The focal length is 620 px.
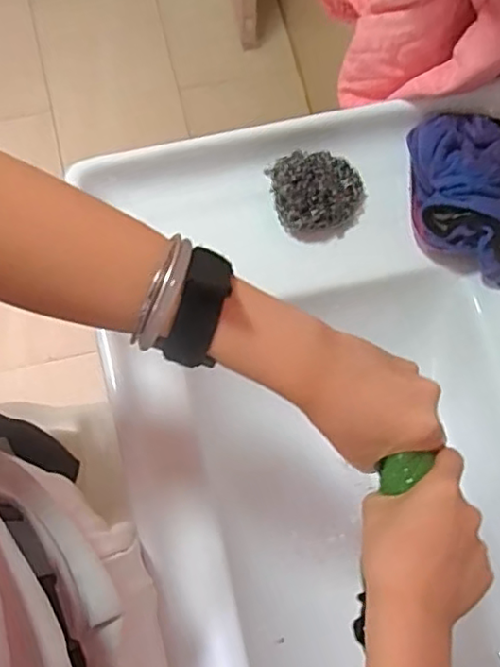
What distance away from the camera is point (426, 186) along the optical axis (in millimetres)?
592

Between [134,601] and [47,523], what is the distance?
9.1 centimetres

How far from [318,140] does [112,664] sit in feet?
1.572

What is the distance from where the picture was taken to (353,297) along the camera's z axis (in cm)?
61.3

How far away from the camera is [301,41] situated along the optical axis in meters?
1.571

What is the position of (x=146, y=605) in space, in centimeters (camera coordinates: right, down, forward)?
(-7.4, 20.1, 43.5)

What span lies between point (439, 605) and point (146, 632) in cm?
22.3

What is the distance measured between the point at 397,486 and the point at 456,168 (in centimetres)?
32.8

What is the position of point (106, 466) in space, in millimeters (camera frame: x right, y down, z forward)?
(-154, 150, 674)

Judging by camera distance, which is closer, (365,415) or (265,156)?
(365,415)

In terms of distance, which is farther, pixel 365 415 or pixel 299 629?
pixel 299 629

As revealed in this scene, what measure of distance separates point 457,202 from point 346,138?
126mm

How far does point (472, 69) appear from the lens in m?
0.559

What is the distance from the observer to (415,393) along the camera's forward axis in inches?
14.01

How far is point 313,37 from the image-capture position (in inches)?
61.23

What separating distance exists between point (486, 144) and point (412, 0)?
5.42 inches

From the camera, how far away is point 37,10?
174.1 centimetres

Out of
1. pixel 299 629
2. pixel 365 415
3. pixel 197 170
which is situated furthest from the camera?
pixel 197 170

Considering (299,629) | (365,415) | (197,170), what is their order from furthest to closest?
(197,170), (299,629), (365,415)

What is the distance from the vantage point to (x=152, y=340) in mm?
326

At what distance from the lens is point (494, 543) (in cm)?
55.2

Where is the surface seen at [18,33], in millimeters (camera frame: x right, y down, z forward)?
(-589, -755, 1767)

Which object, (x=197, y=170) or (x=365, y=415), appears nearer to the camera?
(x=365, y=415)
